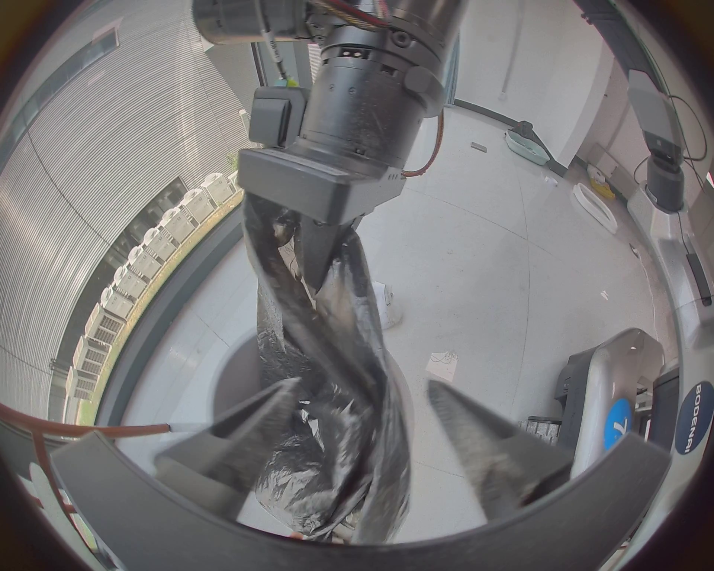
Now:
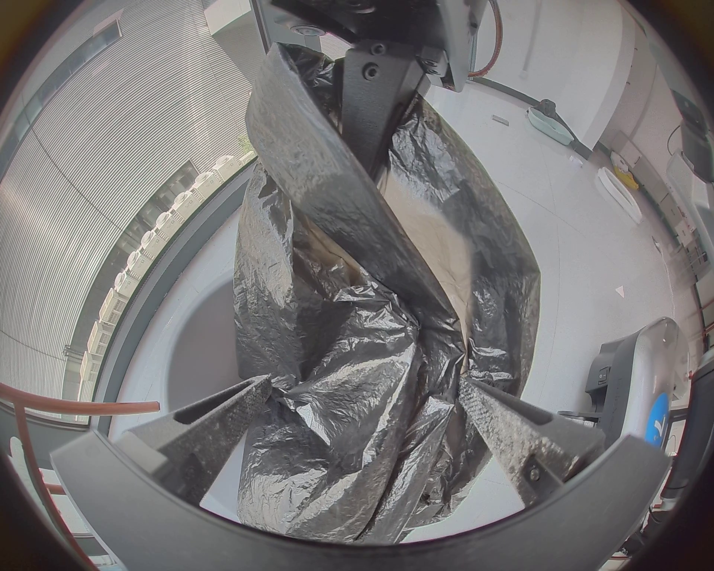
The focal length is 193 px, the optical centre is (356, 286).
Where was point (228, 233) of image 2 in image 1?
[230, 266]
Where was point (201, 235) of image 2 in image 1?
[205, 268]
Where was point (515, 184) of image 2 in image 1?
[489, 215]
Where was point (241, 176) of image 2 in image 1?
[238, 212]
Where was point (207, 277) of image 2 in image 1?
[212, 307]
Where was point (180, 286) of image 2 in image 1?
[185, 314]
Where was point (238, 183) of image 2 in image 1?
[237, 220]
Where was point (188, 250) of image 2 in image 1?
[193, 281]
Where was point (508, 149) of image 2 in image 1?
[485, 178]
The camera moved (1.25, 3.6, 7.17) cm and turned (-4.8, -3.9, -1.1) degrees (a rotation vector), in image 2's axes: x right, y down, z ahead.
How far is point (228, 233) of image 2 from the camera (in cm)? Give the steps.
Match in image 1: (230, 266)
Lens distortion: too large to triangulate
Depth by eye ≈ 48.3 cm
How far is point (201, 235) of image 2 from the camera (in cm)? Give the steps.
Match in image 1: (205, 268)
Lens distortion: too large to triangulate
Depth by eye ≈ 44.9 cm
